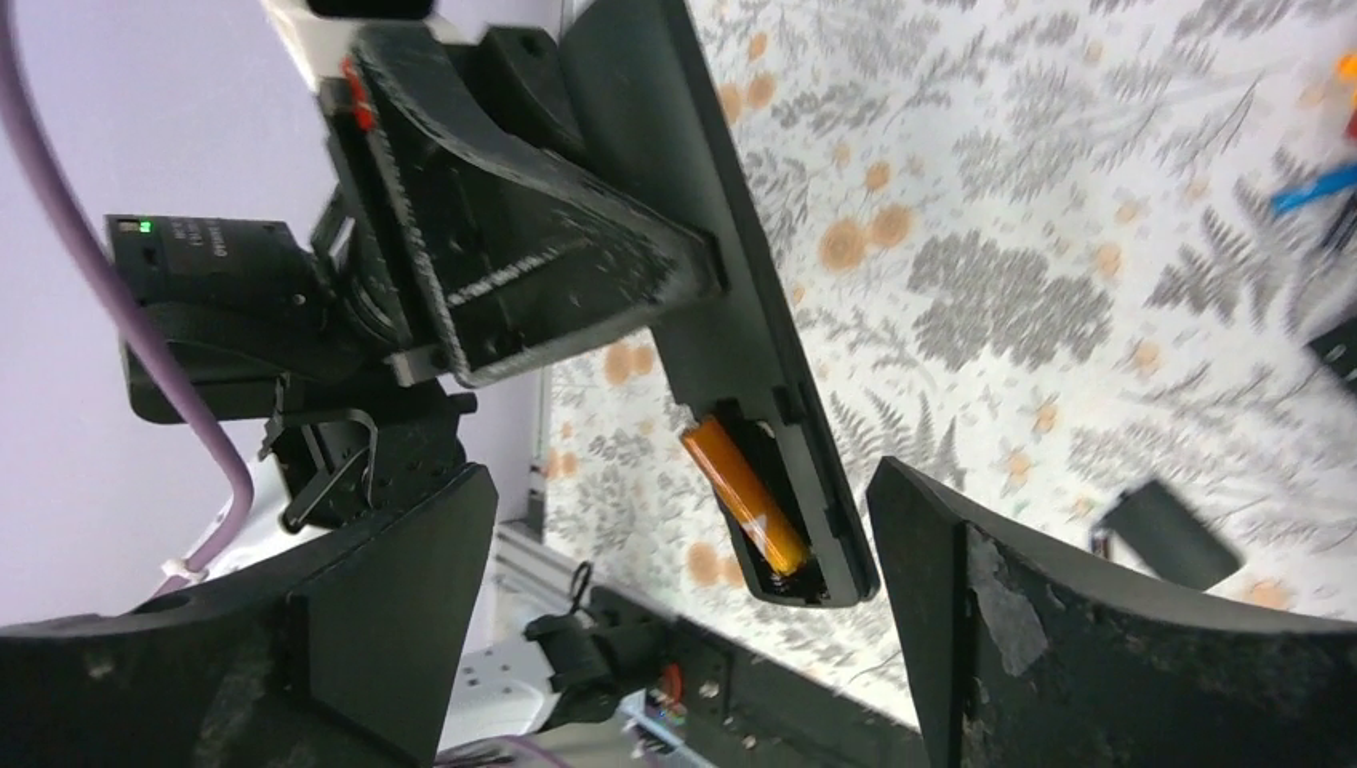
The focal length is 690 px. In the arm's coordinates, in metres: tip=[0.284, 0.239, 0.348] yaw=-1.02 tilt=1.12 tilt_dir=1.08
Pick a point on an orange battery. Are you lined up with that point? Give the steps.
Orange battery: at (746, 496)
Spot straight below the gripper: (740, 470)
Gap right in the picture ≈ -0.001 m
Gap up in the picture ≈ -0.007 m
Picture right, in the arm's axes = (cos(yaw), sin(yaw)) = (cos(-1.02), sin(-1.02)) = (0.523, -0.852)
Picture up, in the arm's axes = (-sin(yaw), cos(yaw)) = (0.852, 0.523)
Move = gap right × picture right + gap up × picture up = -0.001 × (0.523, -0.852) + (-0.007) × (0.852, 0.523) = (-0.006, -0.003) m
New position = tip + move = (0.284, 0.239) + (-0.006, -0.003) = (0.278, 0.236) m
Length of the move = √((-0.006)² + (-0.003)²) = 0.007 m
Lined up (within 0.02 m)? 0.007 < 0.02, so yes
